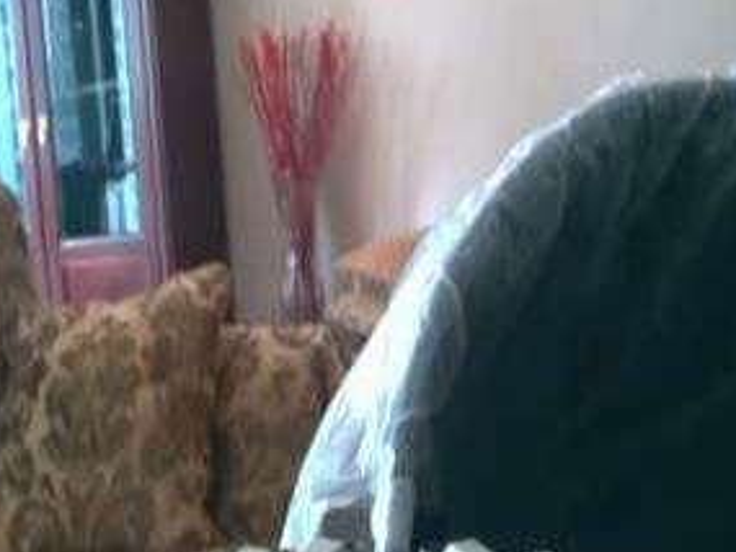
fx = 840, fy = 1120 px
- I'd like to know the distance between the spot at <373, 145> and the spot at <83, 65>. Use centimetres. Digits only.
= 98.9
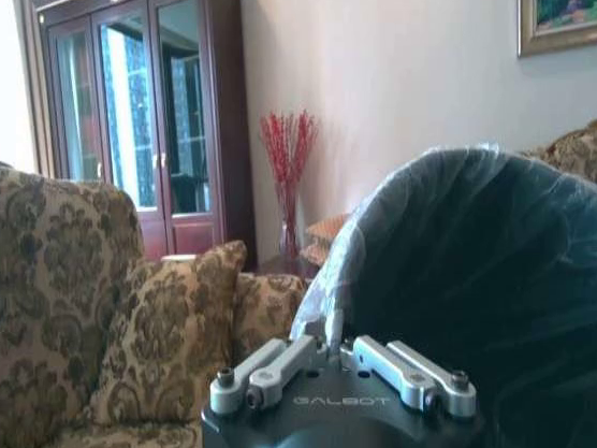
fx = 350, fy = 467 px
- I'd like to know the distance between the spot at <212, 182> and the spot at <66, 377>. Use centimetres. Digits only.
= 140.2
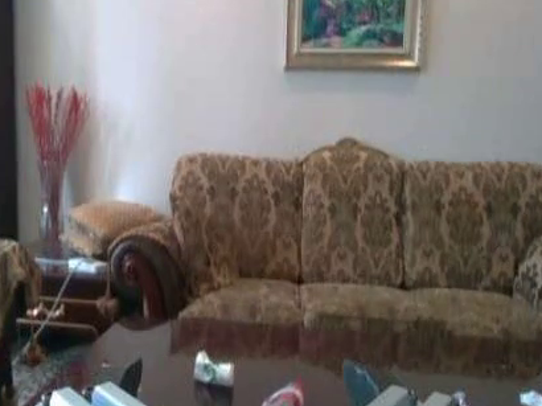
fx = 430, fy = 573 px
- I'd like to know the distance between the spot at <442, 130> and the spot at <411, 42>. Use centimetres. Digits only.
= 42.6
